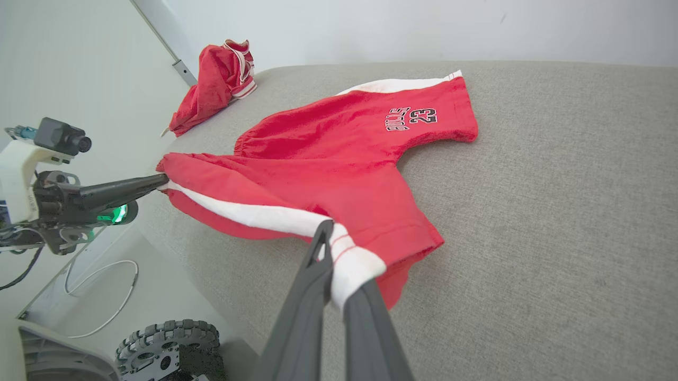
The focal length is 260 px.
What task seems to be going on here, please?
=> It looks like robot grippers are handling a garment on the table, perhaps to spread it out or fold it.
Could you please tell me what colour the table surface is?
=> The table surface is grey.
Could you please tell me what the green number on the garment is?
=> The number is black, not green; it's 23.
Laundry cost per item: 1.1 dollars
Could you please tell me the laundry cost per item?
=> The laundry cost is 1.1 dollars per item.
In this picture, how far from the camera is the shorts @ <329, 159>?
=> Looks like 28.7 cm.
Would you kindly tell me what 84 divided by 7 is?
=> It's 12.
